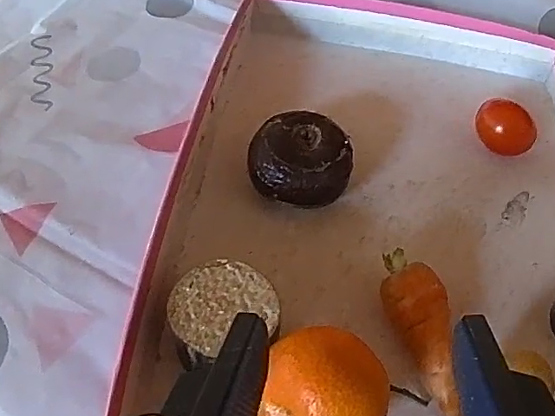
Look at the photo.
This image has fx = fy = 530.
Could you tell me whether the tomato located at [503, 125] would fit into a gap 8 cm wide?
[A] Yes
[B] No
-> A
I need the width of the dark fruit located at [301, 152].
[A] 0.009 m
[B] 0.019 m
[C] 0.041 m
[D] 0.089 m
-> C
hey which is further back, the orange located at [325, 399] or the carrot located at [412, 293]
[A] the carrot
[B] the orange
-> A
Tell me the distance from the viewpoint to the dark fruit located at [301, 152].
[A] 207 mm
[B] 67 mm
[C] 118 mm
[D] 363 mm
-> A
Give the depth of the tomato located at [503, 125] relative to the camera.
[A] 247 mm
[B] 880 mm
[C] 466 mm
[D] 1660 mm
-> A
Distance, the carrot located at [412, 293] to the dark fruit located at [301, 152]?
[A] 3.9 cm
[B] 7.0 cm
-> B
